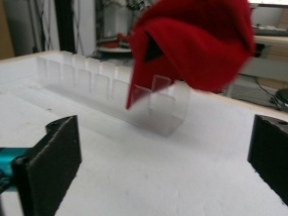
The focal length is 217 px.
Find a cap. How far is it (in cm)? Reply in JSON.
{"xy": [195, 39], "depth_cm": 22.6}
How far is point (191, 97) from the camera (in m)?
0.454
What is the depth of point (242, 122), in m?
0.379
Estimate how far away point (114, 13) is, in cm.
285.1
